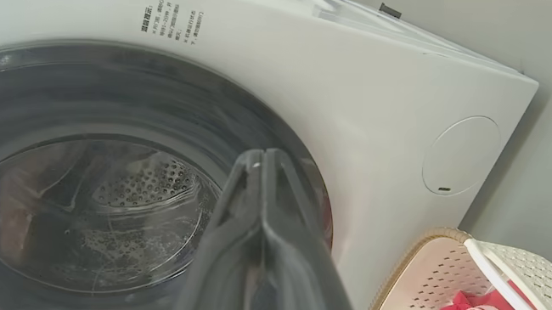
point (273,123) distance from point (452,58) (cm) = 21.2
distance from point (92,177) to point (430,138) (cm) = 38.1
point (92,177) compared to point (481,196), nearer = point (92,177)
